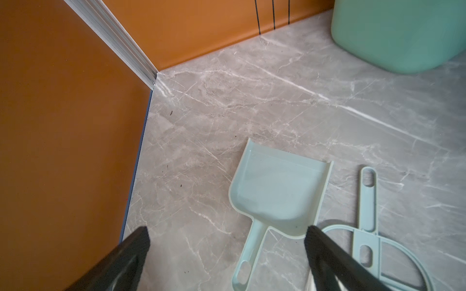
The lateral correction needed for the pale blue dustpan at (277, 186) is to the right.
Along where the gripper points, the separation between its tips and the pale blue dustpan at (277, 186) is 0.13m.
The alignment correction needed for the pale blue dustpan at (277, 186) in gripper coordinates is 0.08m to the right and 0.08m down.
